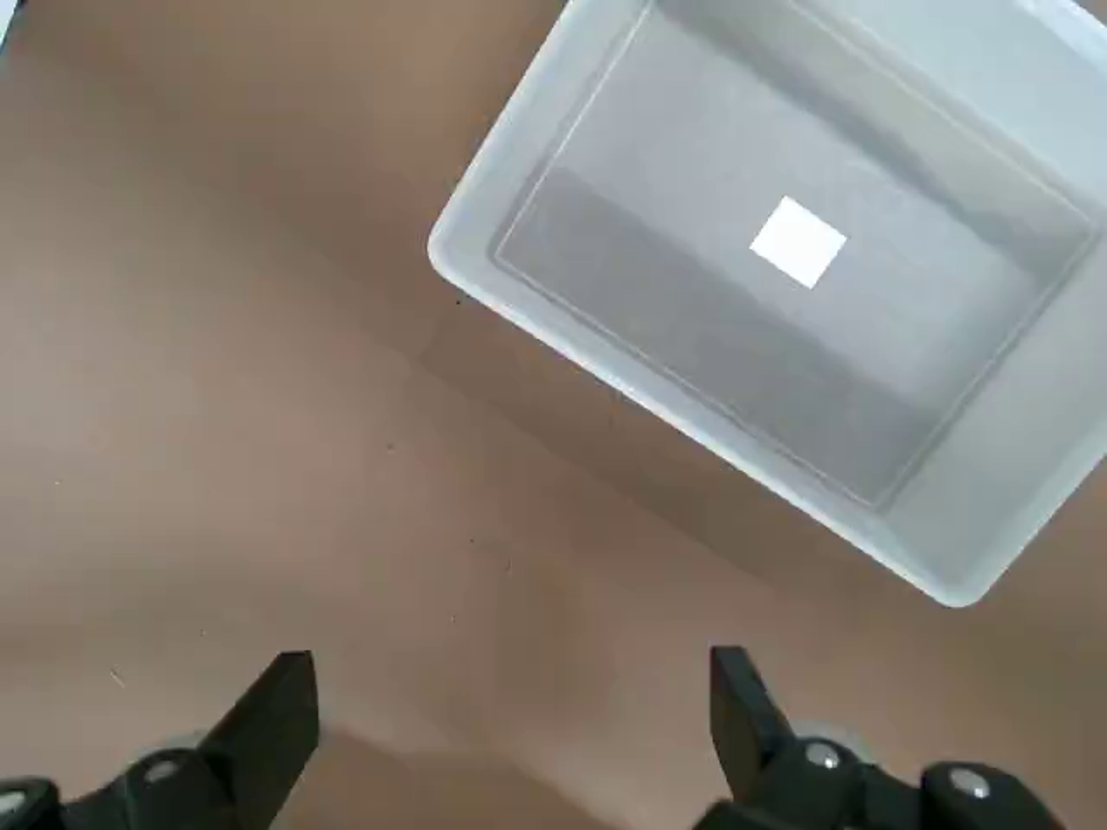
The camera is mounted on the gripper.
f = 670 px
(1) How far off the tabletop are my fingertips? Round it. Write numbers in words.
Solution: Twenty-seven centimetres.
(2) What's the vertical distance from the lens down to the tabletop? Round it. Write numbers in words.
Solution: Forty-one centimetres.
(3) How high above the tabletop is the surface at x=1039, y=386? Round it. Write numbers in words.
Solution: Three centimetres.
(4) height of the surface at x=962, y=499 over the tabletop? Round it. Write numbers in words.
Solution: Four centimetres.
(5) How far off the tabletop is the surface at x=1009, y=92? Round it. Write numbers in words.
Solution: Four centimetres.
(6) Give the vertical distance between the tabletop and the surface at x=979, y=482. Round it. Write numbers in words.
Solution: Five centimetres.
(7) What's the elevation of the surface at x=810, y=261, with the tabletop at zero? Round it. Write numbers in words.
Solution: Zero centimetres.
